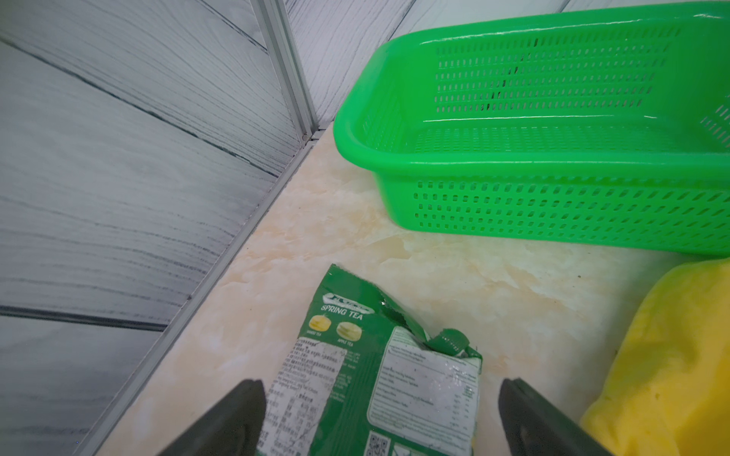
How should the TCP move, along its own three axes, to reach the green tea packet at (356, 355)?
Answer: Left: 0.8 centimetres, down: 4.4 centimetres, forward: 4.5 centimetres.
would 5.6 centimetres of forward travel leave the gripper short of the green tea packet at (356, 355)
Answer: Nope.
